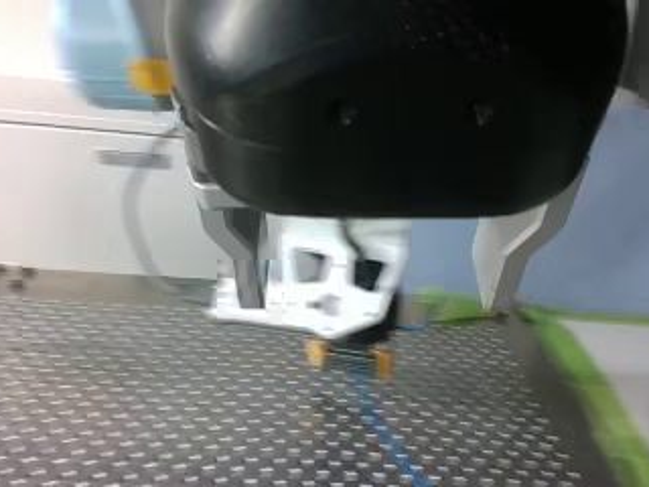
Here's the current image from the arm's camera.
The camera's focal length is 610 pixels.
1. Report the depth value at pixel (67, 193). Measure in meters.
1.087 meters
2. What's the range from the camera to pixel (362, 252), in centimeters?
36.3 centimeters
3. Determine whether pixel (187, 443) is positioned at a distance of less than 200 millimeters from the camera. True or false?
false
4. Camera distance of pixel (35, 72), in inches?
40.7 inches
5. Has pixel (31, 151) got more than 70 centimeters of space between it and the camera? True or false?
true
